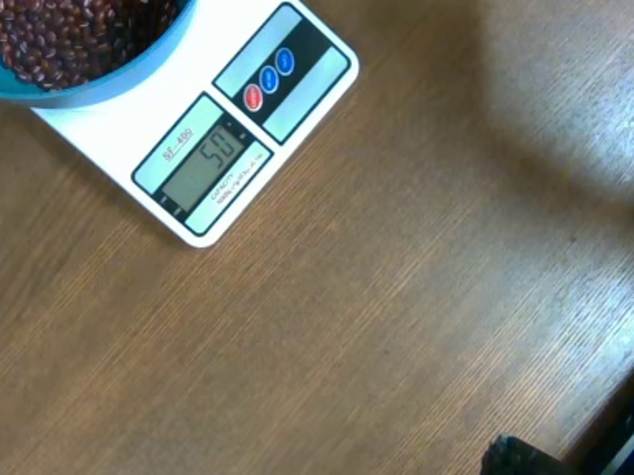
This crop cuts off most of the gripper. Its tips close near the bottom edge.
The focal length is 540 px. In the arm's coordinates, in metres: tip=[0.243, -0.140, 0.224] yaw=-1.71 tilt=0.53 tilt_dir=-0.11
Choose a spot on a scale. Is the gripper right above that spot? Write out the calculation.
Scale: at (197, 136)
Going straight down, the gripper lands at: (246, 353)
Error right in the image ≈ -0.029 m
Error up in the image ≈ 0.129 m
Image right, in the arm's axes = (cos(yaw), sin(yaw)) = (cos(-1.71), sin(-1.71)) = (-0.139, -0.990)
Image up, in the arm's axes = (-sin(yaw), cos(yaw)) = (0.990, -0.139)
Move = error right × image right + error up × image up = -0.029 × (-0.139, -0.990) + 0.129 × (0.990, -0.139) = (0.132, 0.011) m
Target = tip + move = (0.243, -0.140) + (0.132, 0.011) = (0.375, -0.129) m
Length of the move = √(0.132² + 0.011²) = 0.132 m
Lined up (within 0.02 m)? 0.132 ≥ 0.02, so no
